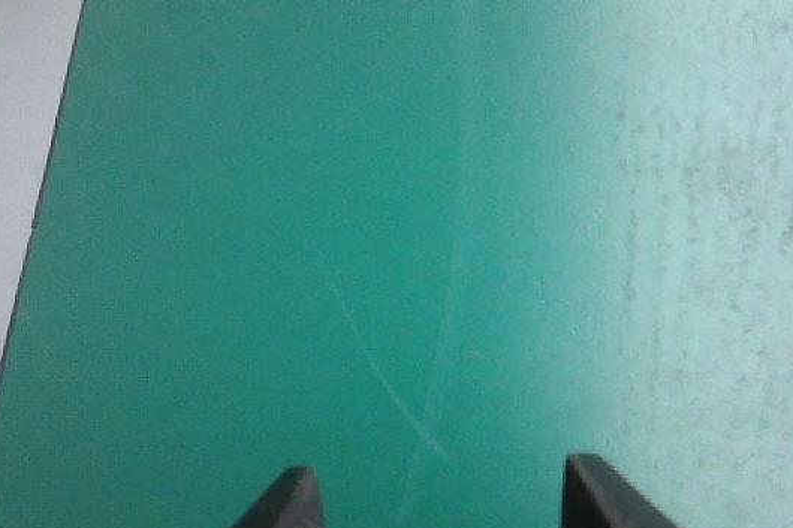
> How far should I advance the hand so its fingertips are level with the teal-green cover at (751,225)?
~167 mm
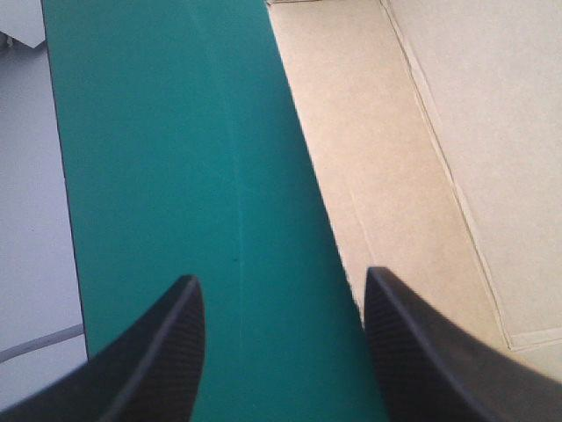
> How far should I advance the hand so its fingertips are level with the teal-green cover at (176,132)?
~313 mm
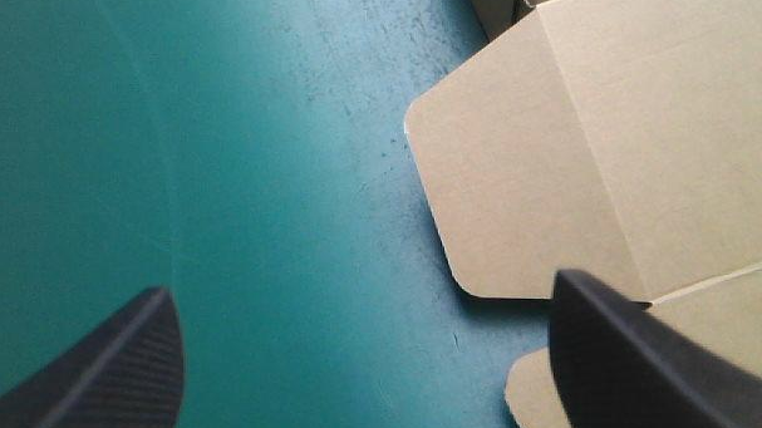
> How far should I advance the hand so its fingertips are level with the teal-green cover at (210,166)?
~344 mm
